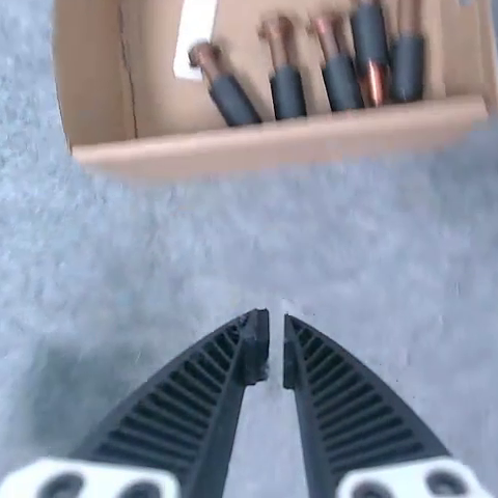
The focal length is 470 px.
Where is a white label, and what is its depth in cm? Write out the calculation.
Pixel: (200, 18)
Endpoints: (177, 35), (204, 40)
Size in pixels = √((204 − 177)² + (40 − 35)²) = 27 px
Real size ≈ 1.6 cm
Distance = focal length × real size ÷ size in pixels = 470 × 1.6 ÷ 27 = 27.9 cm
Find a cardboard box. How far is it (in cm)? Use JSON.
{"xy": [136, 121], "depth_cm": 27.9}
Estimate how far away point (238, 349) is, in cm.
11.6
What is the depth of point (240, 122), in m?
0.262
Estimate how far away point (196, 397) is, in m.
0.098
